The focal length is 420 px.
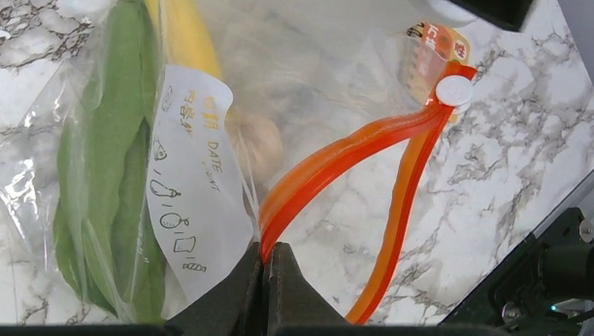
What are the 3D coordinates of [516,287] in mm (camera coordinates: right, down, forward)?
(251, 137, 473)

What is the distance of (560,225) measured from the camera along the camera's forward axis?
527 millimetres

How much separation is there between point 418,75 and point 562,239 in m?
0.287

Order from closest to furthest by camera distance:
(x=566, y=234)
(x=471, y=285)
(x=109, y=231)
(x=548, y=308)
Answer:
(x=109, y=231)
(x=471, y=285)
(x=548, y=308)
(x=566, y=234)

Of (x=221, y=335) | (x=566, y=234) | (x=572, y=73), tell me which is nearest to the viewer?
(x=221, y=335)

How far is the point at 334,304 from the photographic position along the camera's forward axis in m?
0.373

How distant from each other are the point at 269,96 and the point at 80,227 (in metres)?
0.188

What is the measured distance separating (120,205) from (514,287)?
1.410 ft

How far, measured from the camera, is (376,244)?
1.323ft

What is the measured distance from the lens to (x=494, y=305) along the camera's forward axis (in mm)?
457

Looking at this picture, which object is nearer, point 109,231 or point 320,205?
point 109,231

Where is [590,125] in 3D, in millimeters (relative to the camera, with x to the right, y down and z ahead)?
(411, -58, 599)

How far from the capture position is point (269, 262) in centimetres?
12.0

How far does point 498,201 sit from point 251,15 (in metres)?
0.342

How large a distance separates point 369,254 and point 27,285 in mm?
279

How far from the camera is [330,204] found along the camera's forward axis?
387 millimetres

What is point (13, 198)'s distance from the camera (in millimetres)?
276

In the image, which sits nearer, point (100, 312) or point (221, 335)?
point (221, 335)

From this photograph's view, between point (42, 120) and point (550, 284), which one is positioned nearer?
point (42, 120)

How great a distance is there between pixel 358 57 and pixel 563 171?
334mm

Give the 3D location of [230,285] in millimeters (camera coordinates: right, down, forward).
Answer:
(-16, 28, 99)

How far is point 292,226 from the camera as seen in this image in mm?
367

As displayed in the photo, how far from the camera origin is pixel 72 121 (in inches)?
11.64
